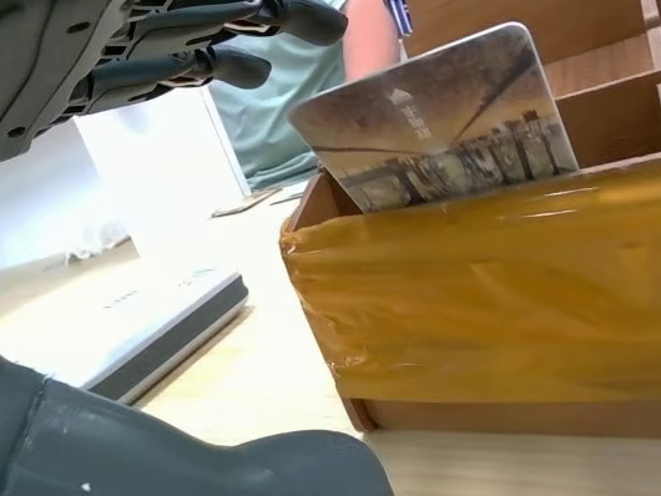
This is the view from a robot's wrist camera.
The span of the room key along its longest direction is 0.05m.
